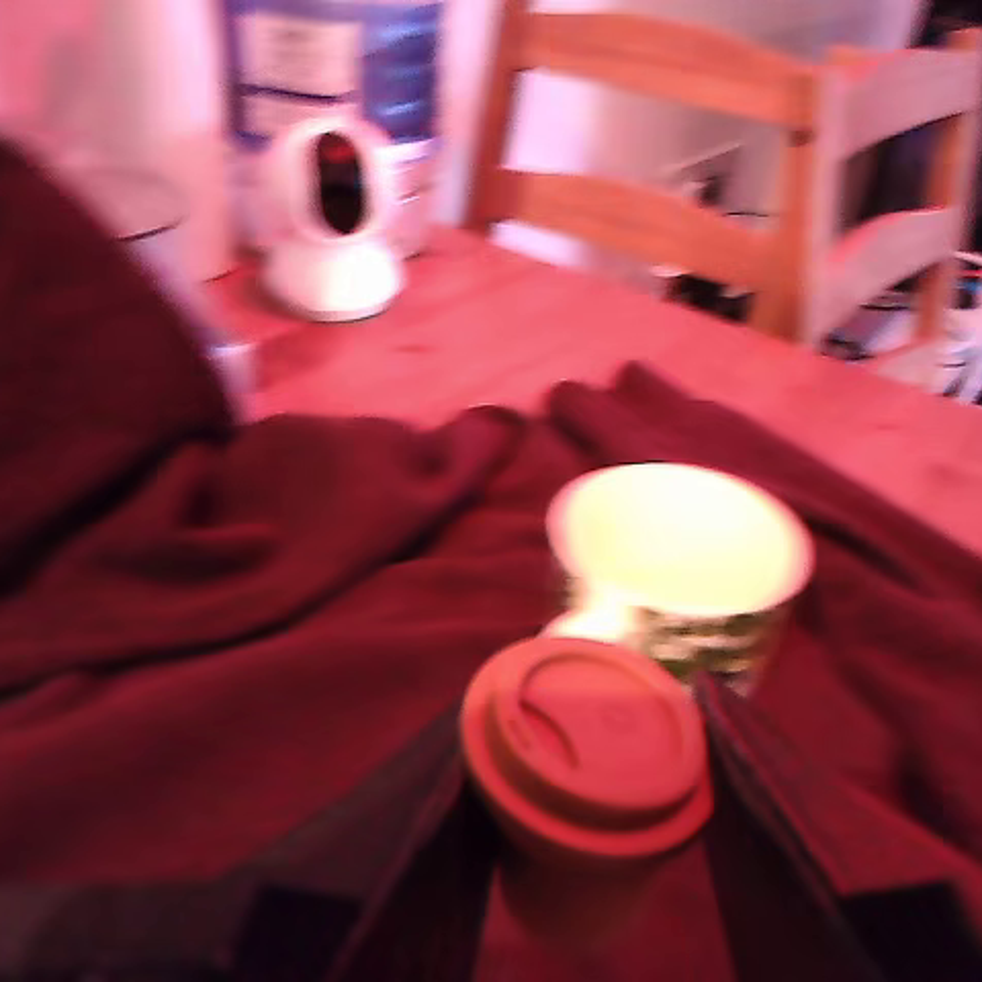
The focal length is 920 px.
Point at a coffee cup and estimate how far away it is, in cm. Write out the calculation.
Pixel: (579, 735)
Edge pixels: (492, 812), (705, 752)
Size in the image = sqrt((705 - 492)**2 + (812 - 752)**2) = 221 px
Real size ~ 2.4 cm
Depth = focal length * real size / size in the image = 920 * 2.4 / 221 = 10.0 cm
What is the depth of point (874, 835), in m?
0.083
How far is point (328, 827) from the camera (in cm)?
8.7
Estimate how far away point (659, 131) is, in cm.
127.5
